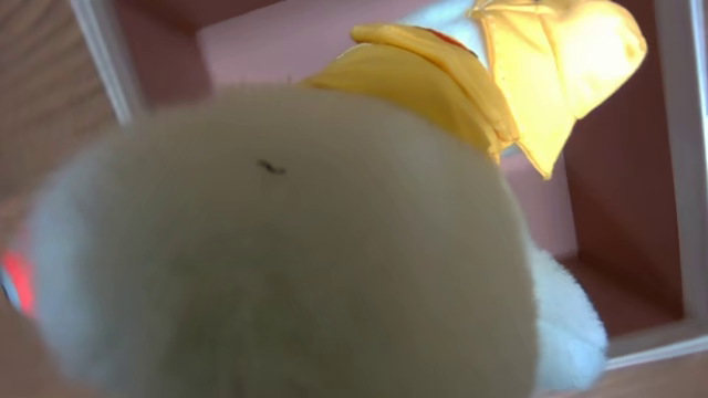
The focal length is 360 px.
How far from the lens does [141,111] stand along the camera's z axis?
0.132 meters

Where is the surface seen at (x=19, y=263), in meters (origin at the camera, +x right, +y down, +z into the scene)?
(-0.169, 0.032, 0.179)

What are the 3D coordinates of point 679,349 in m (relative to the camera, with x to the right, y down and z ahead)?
(0.126, 0.058, 0.138)

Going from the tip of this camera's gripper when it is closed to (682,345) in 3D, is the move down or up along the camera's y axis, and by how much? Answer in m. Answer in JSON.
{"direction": "down", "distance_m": 0.022}

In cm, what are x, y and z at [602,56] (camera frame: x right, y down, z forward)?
(9.1, -5.3, 13.0)

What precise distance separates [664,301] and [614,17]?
0.389ft

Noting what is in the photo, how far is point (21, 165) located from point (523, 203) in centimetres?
31.3

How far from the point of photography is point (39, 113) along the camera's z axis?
21.7 centimetres

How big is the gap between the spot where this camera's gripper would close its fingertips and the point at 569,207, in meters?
0.178

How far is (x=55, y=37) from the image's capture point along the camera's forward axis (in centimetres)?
20.7

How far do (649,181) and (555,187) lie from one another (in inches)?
2.70

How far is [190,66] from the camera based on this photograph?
18.4 centimetres

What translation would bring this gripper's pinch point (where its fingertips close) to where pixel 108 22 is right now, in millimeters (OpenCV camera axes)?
(-87, -97, 31)

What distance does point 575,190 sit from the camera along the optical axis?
0.671 ft

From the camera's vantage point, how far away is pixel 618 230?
0.568 feet

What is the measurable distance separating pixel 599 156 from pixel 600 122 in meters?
0.018

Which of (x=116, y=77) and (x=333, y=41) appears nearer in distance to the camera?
(x=116, y=77)

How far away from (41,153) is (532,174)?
0.301 m

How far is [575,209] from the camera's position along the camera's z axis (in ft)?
0.688

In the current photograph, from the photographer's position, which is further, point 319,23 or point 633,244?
point 319,23

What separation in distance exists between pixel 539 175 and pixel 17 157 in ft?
1.054

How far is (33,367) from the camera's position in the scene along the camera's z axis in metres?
0.255

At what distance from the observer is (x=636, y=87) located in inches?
5.38

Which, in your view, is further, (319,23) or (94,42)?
(319,23)

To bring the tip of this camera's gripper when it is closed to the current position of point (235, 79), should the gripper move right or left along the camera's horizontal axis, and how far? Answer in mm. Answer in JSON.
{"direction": "left", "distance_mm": 68}

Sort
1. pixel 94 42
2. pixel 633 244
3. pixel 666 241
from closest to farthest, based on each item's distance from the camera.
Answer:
pixel 94 42 < pixel 666 241 < pixel 633 244

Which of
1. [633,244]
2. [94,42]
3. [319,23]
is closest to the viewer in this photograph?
[94,42]
